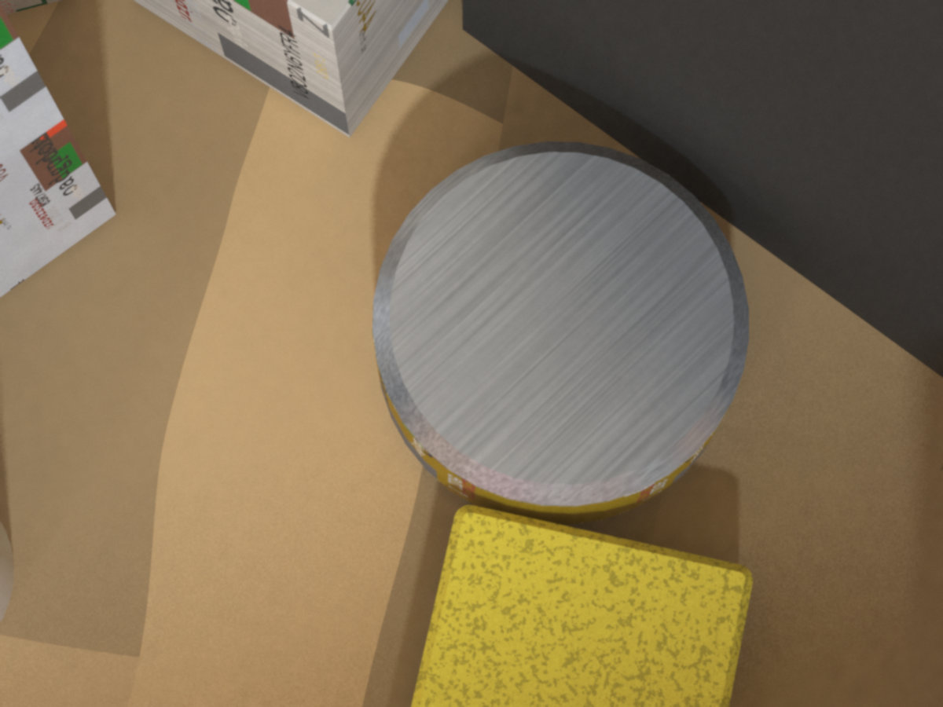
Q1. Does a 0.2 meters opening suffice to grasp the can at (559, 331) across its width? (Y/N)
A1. Y.

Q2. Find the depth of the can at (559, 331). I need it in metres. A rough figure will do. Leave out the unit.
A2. 0.46

